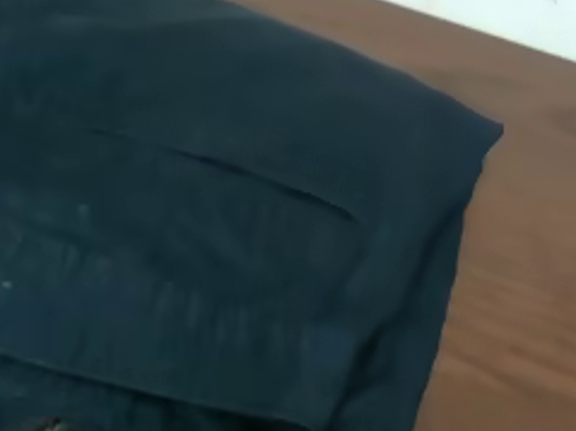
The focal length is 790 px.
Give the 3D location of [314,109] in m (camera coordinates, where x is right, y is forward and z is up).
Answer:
(0.013, 0.350, 0.047)

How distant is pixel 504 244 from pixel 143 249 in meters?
0.184

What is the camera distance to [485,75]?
0.520 metres

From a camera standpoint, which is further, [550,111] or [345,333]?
[550,111]

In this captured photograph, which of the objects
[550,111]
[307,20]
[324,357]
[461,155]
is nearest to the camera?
[324,357]

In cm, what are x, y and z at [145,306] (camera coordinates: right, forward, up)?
(-4.4, 27.0, -2.9)

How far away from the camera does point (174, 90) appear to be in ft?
1.109

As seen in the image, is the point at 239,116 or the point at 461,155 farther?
the point at 461,155

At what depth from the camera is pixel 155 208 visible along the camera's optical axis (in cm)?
29.6

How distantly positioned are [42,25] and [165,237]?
0.405ft

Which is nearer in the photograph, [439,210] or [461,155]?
[439,210]

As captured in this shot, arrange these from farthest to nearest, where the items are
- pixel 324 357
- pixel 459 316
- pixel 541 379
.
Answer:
pixel 459 316 → pixel 541 379 → pixel 324 357

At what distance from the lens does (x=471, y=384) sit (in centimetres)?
31.0

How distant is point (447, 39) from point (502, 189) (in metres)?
0.176

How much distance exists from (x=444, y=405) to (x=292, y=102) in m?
0.145

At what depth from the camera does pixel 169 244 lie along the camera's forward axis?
0.288 m

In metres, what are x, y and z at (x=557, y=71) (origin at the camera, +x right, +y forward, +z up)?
(0.198, 0.548, 0.106)

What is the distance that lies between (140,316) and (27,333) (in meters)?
0.033

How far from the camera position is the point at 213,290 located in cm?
27.9

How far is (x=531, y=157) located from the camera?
17.67 inches

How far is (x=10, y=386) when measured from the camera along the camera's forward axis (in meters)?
0.256

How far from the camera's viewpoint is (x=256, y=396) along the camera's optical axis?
252mm

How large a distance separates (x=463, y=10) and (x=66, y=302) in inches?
15.91
